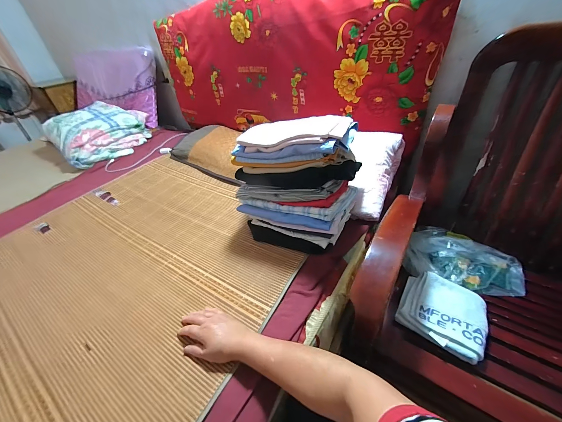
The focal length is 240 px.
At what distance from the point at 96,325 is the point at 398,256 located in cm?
69.9

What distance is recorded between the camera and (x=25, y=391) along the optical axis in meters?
0.45

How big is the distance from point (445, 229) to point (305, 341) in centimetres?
63.0

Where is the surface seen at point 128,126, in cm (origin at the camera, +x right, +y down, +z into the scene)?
(-82.8, -45.9, 129.9)

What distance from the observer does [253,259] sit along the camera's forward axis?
67.2 centimetres

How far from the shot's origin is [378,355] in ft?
1.90

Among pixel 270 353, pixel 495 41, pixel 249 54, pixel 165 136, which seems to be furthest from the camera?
pixel 165 136

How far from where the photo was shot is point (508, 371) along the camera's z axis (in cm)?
50.3

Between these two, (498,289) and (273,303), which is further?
(498,289)

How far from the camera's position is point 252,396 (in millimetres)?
416

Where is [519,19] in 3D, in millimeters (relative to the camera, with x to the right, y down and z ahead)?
(667, -535, 667)

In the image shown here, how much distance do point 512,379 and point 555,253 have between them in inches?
18.32

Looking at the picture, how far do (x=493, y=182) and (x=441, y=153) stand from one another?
0.17 metres

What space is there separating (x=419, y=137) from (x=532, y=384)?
72.6 cm

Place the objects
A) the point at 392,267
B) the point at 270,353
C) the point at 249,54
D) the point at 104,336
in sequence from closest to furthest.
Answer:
the point at 270,353, the point at 392,267, the point at 104,336, the point at 249,54

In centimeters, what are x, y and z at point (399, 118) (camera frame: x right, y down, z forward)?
(40.5, -31.5, 81.7)

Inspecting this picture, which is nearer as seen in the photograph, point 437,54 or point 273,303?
point 273,303

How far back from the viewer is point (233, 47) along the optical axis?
984 millimetres

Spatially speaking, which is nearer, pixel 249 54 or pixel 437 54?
pixel 437 54

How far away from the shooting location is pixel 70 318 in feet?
1.90

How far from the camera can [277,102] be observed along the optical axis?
3.388ft

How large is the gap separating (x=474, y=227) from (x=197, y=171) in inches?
43.02

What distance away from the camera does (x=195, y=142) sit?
3.840ft
